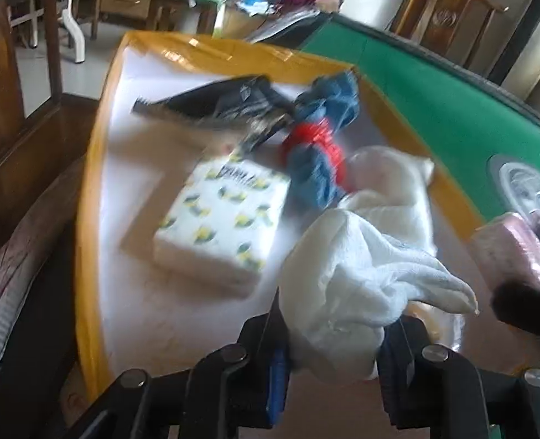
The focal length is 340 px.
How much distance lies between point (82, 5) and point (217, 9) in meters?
1.270

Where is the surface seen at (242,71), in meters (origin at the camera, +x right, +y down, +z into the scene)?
(-0.029, -0.132, 0.288)

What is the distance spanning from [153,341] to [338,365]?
0.295 ft

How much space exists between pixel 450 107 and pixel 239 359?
516mm

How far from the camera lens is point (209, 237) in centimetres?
14.8

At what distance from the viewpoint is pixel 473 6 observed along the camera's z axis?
107.0cm

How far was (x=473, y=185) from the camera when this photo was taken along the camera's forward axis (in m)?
0.313

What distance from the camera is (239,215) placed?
15.9 cm

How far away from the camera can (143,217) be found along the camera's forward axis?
17.7 cm

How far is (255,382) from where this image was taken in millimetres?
73

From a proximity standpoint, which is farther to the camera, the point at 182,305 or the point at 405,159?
the point at 405,159

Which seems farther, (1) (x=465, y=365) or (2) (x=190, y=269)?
(2) (x=190, y=269)

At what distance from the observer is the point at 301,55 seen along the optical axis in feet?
0.968

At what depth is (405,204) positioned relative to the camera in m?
0.185

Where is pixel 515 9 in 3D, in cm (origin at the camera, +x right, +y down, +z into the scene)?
(158.8, -143.3, 152.5)

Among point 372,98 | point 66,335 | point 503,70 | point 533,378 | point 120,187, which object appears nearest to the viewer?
point 533,378

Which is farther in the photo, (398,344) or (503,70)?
(503,70)

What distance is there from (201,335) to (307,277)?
3.09 inches

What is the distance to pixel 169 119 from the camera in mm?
174

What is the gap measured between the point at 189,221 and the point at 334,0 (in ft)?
8.018

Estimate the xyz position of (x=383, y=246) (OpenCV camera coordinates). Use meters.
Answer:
(0.033, 0.008, 0.097)

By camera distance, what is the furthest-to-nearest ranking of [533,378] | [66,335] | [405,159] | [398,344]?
1. [405,159]
2. [66,335]
3. [398,344]
4. [533,378]

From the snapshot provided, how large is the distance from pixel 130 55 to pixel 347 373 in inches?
10.73
